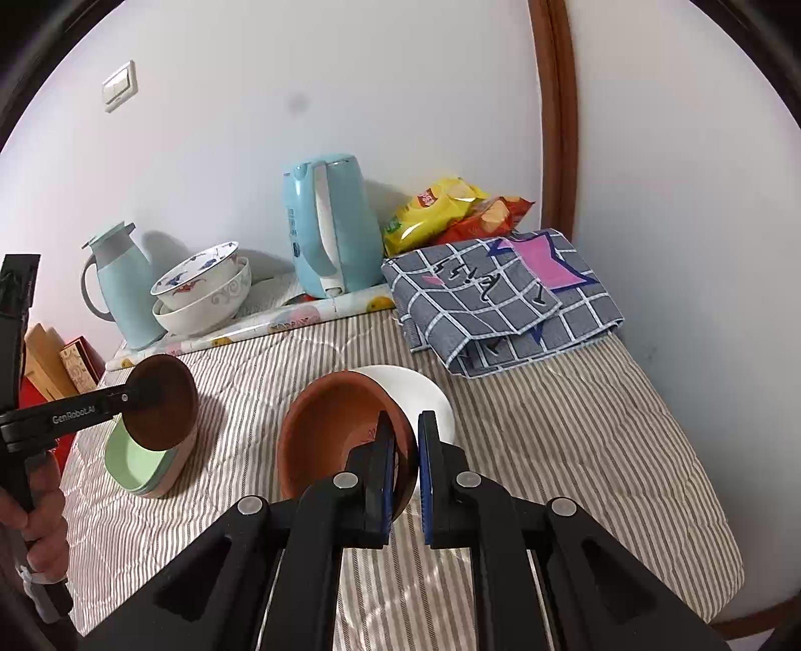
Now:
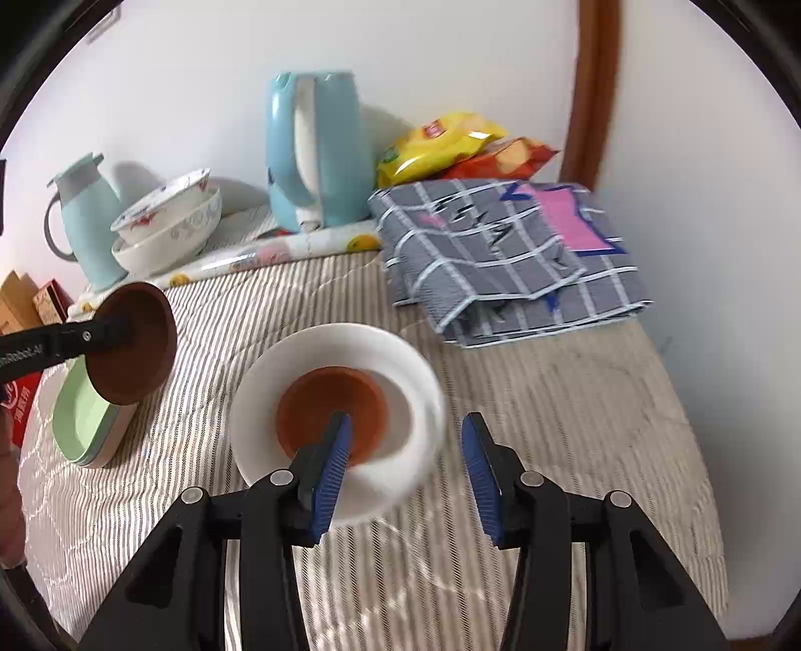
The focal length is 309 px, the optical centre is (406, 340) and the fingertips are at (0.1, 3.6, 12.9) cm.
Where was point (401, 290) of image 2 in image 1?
[415, 339]
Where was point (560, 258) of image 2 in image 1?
[540, 297]
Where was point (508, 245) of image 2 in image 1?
[496, 293]
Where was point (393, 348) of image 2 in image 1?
[412, 380]
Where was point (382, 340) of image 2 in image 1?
[404, 375]
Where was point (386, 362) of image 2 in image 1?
[407, 392]
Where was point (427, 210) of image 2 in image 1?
[429, 272]
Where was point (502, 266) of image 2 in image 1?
[493, 310]
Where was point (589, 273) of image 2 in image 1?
[566, 305]
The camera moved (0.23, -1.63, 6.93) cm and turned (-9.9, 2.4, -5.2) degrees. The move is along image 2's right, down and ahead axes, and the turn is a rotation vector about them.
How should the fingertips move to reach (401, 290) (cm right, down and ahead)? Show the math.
Same point in image 1: (415, 339)
Lens distortion: small
Corrected for the turn = (415, 339) rotated by (9.9, -2.4, 5.2) degrees = (405, 285)
Parallax in y = 285 - 290 = -5 px, too small to triangulate
Depth by eye ≈ 27.8 cm
Right of the camera = (x - centre x) * depth / focal length = (401 - 406) * 27.8 / 309 = -0.4 cm
Down from the camera = (y - centre y) * depth / focal length = (290 - 340) * 27.8 / 309 = -4.5 cm
From the fingertips = (right, down, depth) - fingertips = (-0.4, -4.5, 27.8) - (0.1, 3.6, 12.9) = (-0.5, -8.1, 14.9) cm
Would closing now pinch that exact spot? no
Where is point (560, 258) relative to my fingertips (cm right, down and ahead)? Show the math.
Same point in image 1: (540, 297)
Lens distortion: too large to triangulate
Depth by eye ≈ 27.3 cm
Right of the camera ≈ 15.4 cm
Down from the camera ≈ -8.3 cm
From the fingertips = (right, down, depth) - fingertips = (15.4, -8.3, 27.3) - (0.1, 3.6, 12.9) = (15.3, -11.9, 14.4) cm
Would closing now pinch that exact spot? no
